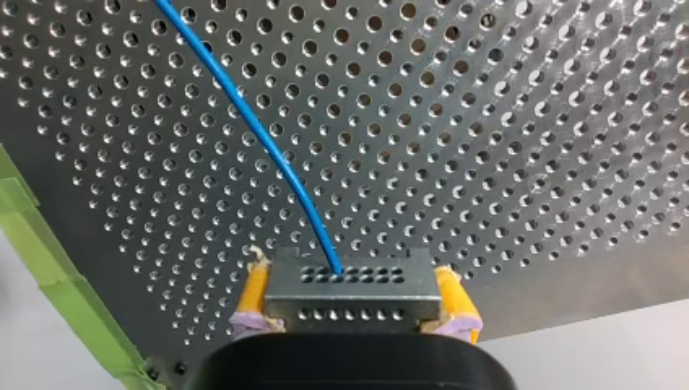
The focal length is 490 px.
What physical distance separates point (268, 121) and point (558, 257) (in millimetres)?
224

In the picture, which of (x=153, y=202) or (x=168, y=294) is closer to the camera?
(x=153, y=202)

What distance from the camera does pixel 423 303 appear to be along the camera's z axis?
11.2 cm

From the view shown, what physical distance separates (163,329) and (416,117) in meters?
0.275

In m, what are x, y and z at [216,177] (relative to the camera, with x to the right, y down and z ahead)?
(-0.089, -0.021, 0.337)

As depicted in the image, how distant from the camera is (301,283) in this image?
11.5 centimetres

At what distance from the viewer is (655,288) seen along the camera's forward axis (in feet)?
1.176

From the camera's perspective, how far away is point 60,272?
39.0 cm

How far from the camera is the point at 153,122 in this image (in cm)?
32.1

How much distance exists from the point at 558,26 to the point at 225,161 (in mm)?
220

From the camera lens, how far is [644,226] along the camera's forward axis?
334mm

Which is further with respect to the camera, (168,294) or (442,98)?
(168,294)

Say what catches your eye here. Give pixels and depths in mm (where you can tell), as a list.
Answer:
- grey metal connector [350, 303]: 111 mm
- blue cable [275, 155]

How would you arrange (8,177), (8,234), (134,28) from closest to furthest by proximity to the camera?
(134,28) < (8,177) < (8,234)

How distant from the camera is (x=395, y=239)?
35.3cm

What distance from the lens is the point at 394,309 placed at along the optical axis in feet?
0.372

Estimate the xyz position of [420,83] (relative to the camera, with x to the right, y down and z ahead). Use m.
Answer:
(0.044, -0.076, 0.296)

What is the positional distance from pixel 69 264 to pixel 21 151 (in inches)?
3.73
